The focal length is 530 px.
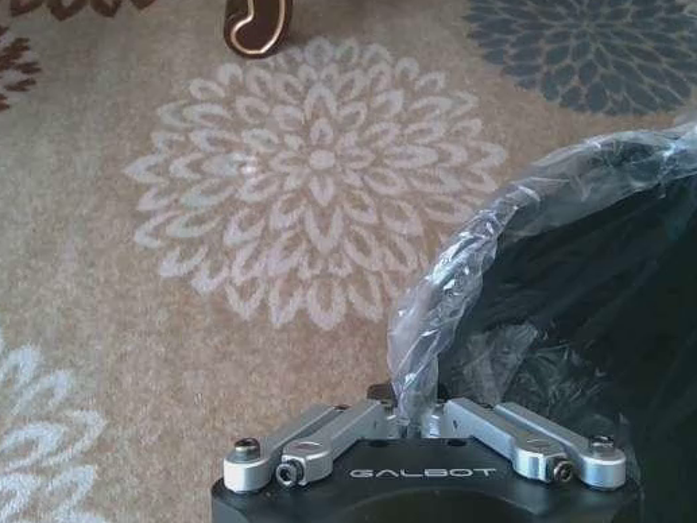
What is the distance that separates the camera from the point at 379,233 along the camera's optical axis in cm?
60.3

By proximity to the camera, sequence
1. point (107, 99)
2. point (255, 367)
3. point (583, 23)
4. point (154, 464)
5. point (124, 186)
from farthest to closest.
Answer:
point (583, 23)
point (107, 99)
point (124, 186)
point (255, 367)
point (154, 464)

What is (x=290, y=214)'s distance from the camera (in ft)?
2.022

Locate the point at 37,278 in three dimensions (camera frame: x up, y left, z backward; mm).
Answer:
(-18, 327, -574)

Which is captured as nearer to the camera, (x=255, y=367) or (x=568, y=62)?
(x=255, y=367)

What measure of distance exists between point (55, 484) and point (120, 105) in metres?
0.460

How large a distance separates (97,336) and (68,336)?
2.9cm

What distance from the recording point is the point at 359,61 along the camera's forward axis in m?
0.748

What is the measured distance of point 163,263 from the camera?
584 millimetres

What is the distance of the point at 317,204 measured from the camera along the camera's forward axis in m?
0.624

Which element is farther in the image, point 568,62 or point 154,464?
point 568,62

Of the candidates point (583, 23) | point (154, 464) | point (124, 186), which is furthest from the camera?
point (583, 23)

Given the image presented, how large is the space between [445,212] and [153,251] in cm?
33.1

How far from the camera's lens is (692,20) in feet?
2.634

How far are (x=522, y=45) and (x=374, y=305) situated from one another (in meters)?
0.480

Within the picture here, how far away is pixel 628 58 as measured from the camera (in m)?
0.757

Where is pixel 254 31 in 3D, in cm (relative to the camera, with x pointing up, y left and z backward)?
(30.7, 12.5, -71.9)

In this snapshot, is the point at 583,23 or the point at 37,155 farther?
the point at 583,23

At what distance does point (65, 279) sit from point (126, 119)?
0.761 feet

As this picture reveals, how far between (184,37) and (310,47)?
0.181 meters

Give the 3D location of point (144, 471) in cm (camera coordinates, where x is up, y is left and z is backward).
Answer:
(-18.6, 18.0, -47.6)

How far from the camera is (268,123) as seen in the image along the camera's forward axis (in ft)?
2.257

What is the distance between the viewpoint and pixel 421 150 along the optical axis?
66.6 cm
